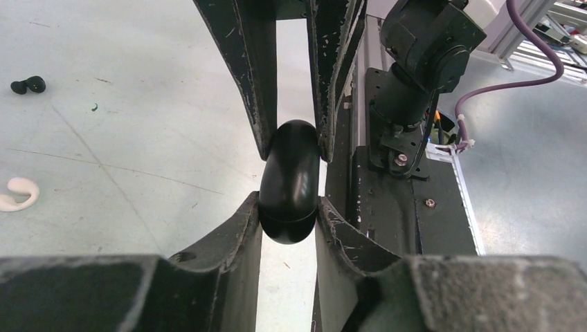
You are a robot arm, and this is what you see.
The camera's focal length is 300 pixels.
Input: How much further from the lens than point (122, 87) is point (494, 22)? A rough figure will do.
Output: About 234 mm
Input: Which is the more distant of point (454, 241) and point (13, 186)?
Output: Point (454, 241)
Input: Report the depth value at point (432, 25). A rough figure will do.
Output: About 265 mm
Input: Find the depth of point (143, 95). A rough figure will do.
Output: About 332 mm
Input: Are the camera and point (45, 131) separated by more than 200 mm?
Output: Yes
